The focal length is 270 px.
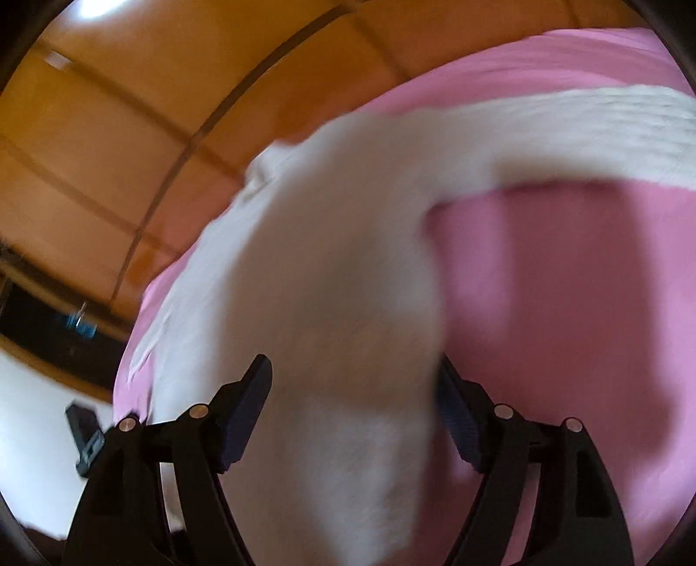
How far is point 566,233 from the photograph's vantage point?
0.107 m

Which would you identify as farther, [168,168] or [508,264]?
[168,168]

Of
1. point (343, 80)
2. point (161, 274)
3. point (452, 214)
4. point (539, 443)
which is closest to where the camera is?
point (539, 443)

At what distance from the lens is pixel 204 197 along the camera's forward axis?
0.550 meters

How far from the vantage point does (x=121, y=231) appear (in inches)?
23.70

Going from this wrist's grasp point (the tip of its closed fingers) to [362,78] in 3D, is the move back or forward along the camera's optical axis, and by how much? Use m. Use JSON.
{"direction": "forward", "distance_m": 0.214}

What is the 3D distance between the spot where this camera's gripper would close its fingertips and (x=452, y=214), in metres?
0.114

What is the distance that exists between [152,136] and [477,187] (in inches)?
23.65

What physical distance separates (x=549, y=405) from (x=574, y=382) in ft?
0.049

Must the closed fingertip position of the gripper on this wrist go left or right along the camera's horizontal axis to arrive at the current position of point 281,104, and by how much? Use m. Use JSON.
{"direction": "left", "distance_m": 0.120}

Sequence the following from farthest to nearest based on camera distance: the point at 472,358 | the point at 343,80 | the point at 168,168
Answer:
the point at 168,168, the point at 343,80, the point at 472,358

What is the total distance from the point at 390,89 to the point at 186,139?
404 mm

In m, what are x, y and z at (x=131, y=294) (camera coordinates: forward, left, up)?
(0.916, 0.957, 0.006)

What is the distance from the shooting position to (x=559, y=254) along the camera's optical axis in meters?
0.106

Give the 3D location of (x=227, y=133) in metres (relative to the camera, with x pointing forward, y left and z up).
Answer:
(0.418, 0.234, 0.313)

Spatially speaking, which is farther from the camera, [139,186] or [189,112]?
[139,186]

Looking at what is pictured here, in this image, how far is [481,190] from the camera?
0.503 feet

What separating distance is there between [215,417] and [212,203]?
624 mm

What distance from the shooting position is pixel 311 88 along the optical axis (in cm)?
35.7

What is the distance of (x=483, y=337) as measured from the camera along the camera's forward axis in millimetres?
118

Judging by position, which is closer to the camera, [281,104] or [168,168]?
[281,104]

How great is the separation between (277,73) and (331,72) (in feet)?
0.292

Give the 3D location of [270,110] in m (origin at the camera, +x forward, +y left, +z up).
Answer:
(0.389, 0.140, 0.329)

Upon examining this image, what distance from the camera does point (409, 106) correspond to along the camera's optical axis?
29.3 cm

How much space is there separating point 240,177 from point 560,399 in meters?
0.613

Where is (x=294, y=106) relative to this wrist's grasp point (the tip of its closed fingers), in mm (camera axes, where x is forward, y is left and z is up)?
(257, 97, 367)

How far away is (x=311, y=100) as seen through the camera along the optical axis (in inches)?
14.86
